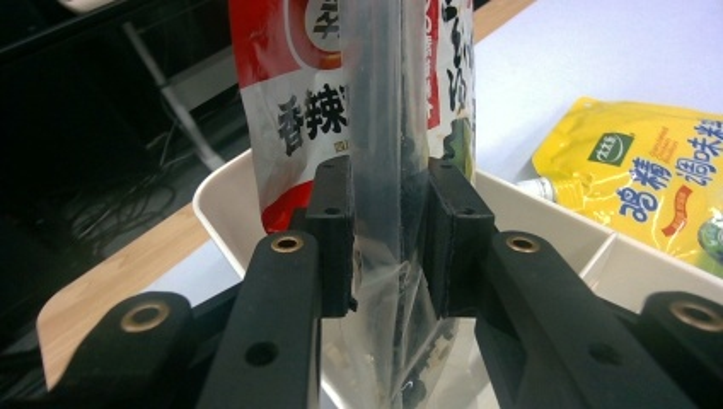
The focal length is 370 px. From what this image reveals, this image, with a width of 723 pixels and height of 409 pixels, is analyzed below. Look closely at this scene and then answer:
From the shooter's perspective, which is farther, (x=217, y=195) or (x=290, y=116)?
(x=217, y=195)

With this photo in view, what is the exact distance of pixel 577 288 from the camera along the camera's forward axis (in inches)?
2.52

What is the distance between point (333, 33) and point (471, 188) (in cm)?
13.1

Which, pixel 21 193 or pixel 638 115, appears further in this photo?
pixel 21 193

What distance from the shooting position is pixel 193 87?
145.8 cm

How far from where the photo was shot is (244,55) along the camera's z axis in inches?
5.83

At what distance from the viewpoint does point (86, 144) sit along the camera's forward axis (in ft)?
4.46

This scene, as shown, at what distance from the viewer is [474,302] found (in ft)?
0.29

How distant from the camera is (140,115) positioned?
5.071 feet

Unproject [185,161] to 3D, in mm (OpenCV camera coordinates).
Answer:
(-800, -198, 1671)

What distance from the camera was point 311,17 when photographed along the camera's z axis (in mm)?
172

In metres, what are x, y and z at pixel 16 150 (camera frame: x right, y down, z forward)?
(-1.190, -0.186, 1.265)

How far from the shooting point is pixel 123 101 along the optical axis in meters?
1.45

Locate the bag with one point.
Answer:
(384, 128)

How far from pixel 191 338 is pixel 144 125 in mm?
1804

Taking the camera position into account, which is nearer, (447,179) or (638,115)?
(447,179)

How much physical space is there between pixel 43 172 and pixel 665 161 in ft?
5.80

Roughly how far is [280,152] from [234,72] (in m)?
1.56
